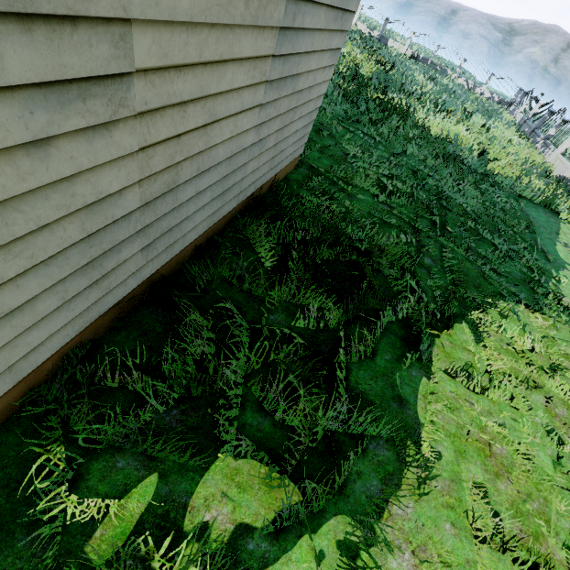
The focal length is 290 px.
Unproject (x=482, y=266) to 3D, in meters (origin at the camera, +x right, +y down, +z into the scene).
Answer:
(4.61, -0.44, 6.80)

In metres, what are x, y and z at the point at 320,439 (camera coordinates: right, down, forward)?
(0.38, 1.65, 3.13)

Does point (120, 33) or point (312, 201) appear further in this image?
point (312, 201)

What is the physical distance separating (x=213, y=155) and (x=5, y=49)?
2.02m

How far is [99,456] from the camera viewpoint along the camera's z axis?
246cm

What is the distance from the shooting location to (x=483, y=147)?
13.9 meters

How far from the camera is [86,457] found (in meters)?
2.43

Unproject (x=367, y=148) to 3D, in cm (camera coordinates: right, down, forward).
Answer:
(265, -439, 942)

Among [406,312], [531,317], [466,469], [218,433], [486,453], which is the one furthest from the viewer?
[531,317]

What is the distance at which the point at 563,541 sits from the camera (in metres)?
3.28

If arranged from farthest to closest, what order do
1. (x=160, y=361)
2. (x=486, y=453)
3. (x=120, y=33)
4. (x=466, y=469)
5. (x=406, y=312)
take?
1. (x=406, y=312)
2. (x=486, y=453)
3. (x=466, y=469)
4. (x=160, y=361)
5. (x=120, y=33)

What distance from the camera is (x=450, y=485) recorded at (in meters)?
3.27

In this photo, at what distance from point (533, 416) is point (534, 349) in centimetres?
174

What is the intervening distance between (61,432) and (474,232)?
912 centimetres

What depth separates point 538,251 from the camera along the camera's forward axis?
8657 millimetres

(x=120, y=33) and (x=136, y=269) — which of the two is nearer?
(x=120, y=33)

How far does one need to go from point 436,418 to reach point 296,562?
2299mm

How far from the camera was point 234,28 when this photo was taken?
7.84 feet

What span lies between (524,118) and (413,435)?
105 ft

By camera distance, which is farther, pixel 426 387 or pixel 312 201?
pixel 312 201

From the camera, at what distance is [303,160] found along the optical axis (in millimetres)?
7326

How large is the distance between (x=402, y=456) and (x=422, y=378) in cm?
120

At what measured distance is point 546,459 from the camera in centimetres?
393
